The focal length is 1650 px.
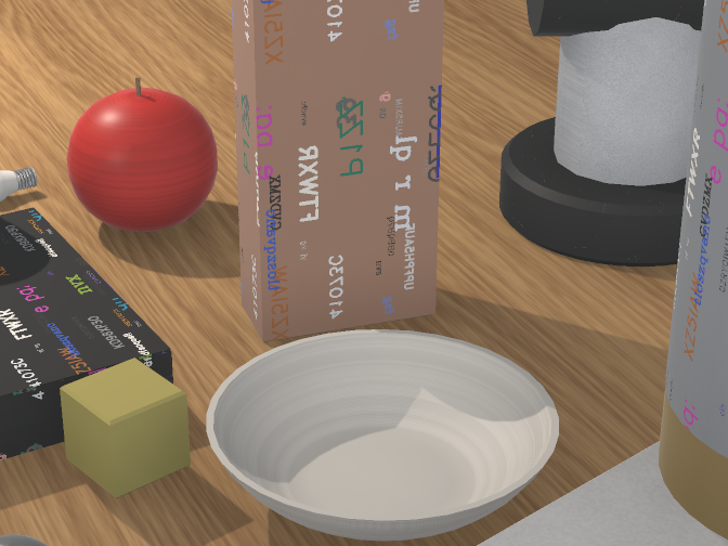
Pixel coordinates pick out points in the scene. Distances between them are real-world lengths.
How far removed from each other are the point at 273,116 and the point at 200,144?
138 millimetres

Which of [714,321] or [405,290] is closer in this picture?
[714,321]

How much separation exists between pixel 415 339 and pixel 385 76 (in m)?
0.12

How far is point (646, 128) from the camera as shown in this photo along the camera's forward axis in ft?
2.80

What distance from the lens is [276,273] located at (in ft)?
2.54

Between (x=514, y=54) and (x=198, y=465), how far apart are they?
0.53 m

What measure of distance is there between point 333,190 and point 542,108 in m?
0.33

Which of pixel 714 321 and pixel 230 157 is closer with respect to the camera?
pixel 714 321

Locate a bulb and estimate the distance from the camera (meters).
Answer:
(3, 183), 0.920 meters

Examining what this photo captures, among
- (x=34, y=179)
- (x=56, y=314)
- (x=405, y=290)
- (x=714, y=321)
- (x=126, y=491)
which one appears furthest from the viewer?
(x=34, y=179)

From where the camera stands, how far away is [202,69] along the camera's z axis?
111.8cm

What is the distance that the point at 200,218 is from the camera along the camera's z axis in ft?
2.99

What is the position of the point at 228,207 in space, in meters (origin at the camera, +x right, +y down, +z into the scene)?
(-0.076, -0.037, 0.925)

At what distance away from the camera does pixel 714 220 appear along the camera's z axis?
254 millimetres

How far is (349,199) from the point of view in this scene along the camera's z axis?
30.33 inches

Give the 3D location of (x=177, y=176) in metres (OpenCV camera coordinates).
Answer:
(-0.097, -0.051, 0.858)

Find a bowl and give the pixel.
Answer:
[382,432]

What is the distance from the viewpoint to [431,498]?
2.201 ft

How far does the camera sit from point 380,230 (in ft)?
2.57

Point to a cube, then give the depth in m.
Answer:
(126, 427), 0.664 m
